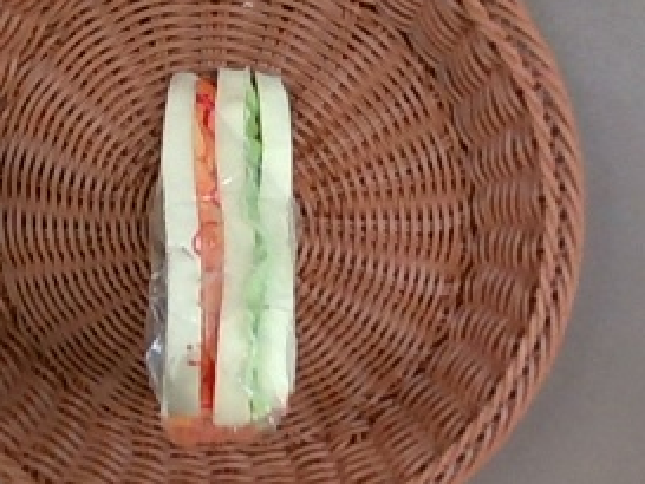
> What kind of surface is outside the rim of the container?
A plain grey surface
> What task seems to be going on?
Something seems to be getting picked up from or placed into a container.
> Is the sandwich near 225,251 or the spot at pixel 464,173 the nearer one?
the sandwich near 225,251
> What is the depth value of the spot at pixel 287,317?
approx. 0.33 m
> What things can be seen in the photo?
A wrapped sandwich and a woven basket
